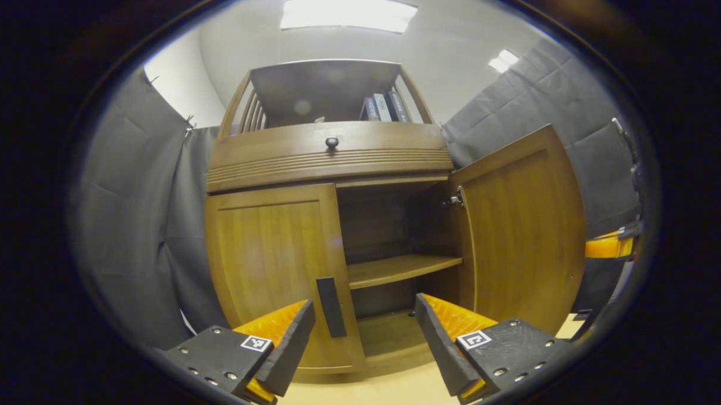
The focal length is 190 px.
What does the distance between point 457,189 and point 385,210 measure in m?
0.402

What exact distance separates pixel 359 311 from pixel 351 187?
0.602m

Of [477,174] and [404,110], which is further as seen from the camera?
[404,110]

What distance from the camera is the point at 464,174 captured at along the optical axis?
0.376 metres

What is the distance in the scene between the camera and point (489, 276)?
30.5cm

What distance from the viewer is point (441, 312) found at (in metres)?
0.105

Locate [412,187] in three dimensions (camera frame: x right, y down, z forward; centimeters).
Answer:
(14.6, -4.7, 51.8)

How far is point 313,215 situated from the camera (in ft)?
1.167

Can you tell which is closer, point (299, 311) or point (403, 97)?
point (299, 311)

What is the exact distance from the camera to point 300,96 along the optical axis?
76.8 cm

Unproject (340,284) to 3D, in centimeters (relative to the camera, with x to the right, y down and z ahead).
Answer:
(-3.8, 18.0, 33.5)

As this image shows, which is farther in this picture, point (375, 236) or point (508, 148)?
point (375, 236)

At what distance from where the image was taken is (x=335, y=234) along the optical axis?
14.00 inches

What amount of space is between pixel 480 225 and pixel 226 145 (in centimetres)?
61.9

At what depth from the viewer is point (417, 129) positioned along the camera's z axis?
455 mm

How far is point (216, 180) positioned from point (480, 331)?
48.7cm

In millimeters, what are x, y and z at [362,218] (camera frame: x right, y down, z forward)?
(9, 71, 751)

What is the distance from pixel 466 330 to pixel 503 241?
0.945 ft

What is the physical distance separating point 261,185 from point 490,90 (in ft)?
4.737

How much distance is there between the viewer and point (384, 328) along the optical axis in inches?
21.34

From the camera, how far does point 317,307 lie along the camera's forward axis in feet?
1.038

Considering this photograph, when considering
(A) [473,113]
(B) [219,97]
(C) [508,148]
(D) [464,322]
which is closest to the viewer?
(D) [464,322]

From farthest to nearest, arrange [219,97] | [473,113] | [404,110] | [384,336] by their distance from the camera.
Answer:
[219,97]
[473,113]
[404,110]
[384,336]
